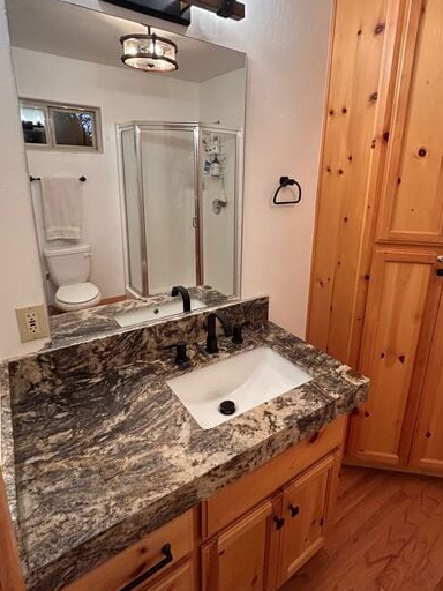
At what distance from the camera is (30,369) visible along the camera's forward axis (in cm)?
106

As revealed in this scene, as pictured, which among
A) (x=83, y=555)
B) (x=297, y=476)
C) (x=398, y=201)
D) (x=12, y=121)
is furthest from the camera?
(x=398, y=201)

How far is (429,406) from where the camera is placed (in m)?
1.54

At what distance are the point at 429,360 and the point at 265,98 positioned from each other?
4.35ft

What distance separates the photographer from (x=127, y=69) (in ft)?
3.25

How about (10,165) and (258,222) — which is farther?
(258,222)

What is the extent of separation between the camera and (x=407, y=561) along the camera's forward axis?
1416 millimetres

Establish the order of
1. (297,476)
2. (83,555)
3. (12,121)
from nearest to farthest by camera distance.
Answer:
(83,555) → (12,121) → (297,476)

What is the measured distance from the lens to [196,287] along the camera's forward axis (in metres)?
1.35

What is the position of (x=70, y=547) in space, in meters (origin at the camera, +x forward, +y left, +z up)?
(0.66, 0.25, -0.43)

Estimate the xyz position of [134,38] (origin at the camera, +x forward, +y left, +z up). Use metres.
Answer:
(0.96, 0.26, 0.77)

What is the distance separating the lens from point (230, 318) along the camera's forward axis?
140cm

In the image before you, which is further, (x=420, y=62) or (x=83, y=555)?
(x=420, y=62)

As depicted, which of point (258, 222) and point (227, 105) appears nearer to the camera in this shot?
point (227, 105)

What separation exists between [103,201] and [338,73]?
1.09 metres

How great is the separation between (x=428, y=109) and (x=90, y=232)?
4.25 ft

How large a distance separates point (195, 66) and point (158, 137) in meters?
0.26

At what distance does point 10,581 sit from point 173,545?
460mm

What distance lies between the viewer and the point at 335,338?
5.34 feet

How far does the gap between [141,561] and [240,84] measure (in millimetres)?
1396

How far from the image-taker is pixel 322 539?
133 cm

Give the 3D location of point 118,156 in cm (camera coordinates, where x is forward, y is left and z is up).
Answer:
(106, 32, 44)

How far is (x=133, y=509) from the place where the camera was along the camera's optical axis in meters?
0.72
